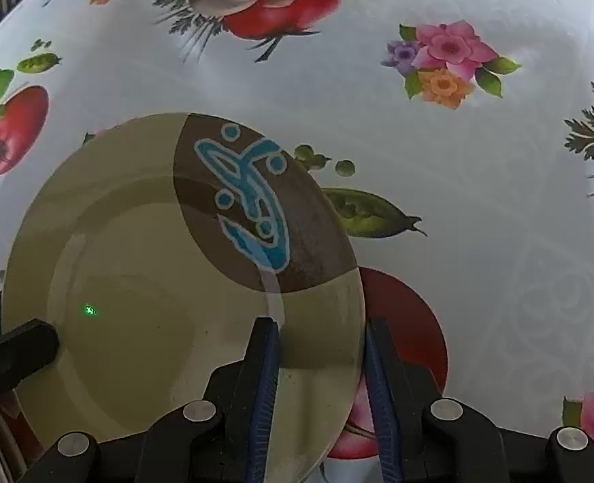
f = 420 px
Prompt: What's nearer the camera in this picture, the surface at (x=320, y=296) or the surface at (x=381, y=229)?
Response: the surface at (x=320, y=296)

Prompt: Find the distance between the surface at (x=320, y=296) and the surface at (x=35, y=371). No need to be exact.
Response: 5 inches

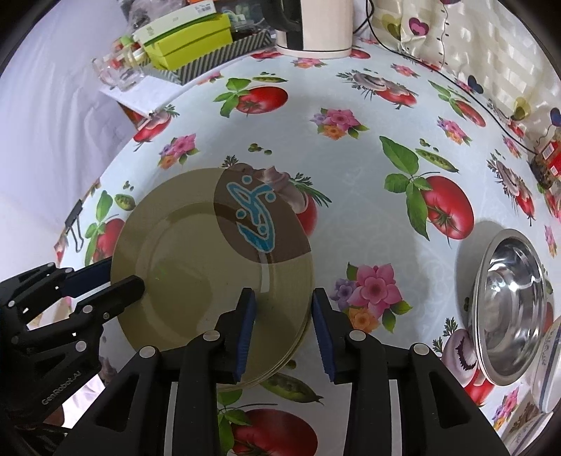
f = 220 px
Prompt: What's nearer the camera in this picture, the surface at (x=400, y=85) or the surface at (x=407, y=278)?
Response: the surface at (x=407, y=278)

Prompt: Find the distance between the surface at (x=372, y=118) and the surface at (x=331, y=323). No need to be exact.
Response: 9 inches

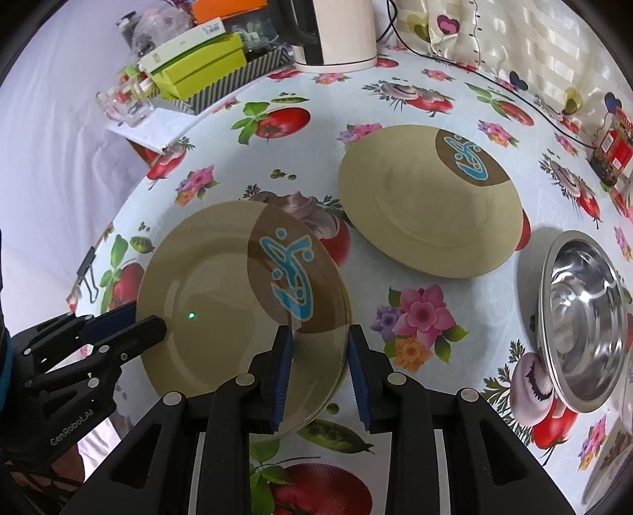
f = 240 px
Prompt: What's nearer the camera in this picture, the surface at (x=279, y=94) or the surface at (x=413, y=144)?
Response: the surface at (x=413, y=144)

Prompt: Find the distance between the surface at (x=406, y=296) and the surface at (x=179, y=356). No need to be exact.
Response: 6 inches

